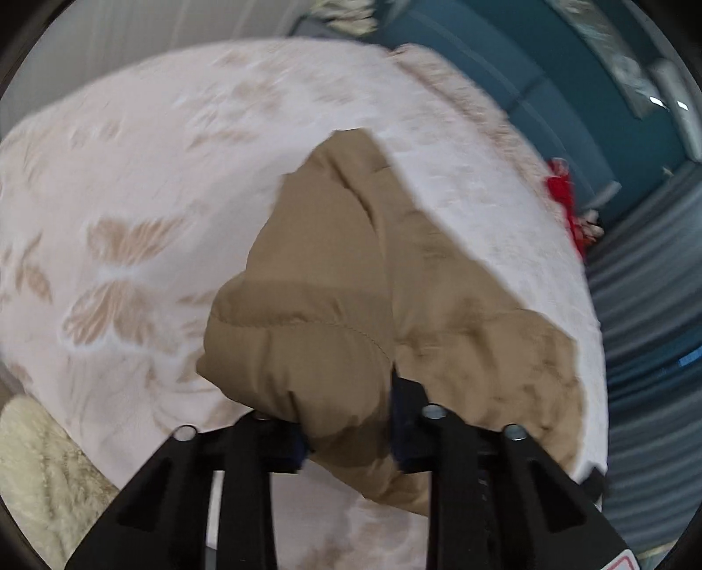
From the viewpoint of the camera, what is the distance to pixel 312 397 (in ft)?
0.244

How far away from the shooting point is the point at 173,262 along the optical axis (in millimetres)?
169

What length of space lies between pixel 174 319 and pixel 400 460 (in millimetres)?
164

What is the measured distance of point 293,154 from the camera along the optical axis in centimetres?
28.9

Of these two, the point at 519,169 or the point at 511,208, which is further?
the point at 519,169

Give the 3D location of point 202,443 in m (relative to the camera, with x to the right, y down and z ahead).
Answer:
(-0.047, 0.046, 0.066)

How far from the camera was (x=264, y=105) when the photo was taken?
0.304 metres

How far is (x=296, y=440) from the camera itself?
0.239ft

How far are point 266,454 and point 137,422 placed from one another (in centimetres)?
12.4

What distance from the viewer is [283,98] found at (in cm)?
33.6

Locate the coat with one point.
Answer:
[333,316]

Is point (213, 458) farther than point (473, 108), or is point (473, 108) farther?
point (473, 108)

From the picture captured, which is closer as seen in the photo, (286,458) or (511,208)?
(286,458)

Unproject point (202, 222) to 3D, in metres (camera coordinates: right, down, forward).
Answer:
(-0.124, -0.059, 0.195)

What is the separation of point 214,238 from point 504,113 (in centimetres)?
180.0

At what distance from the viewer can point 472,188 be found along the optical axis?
1.828 feet

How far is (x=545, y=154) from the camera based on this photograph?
4.055 feet

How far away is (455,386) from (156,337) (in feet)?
0.740
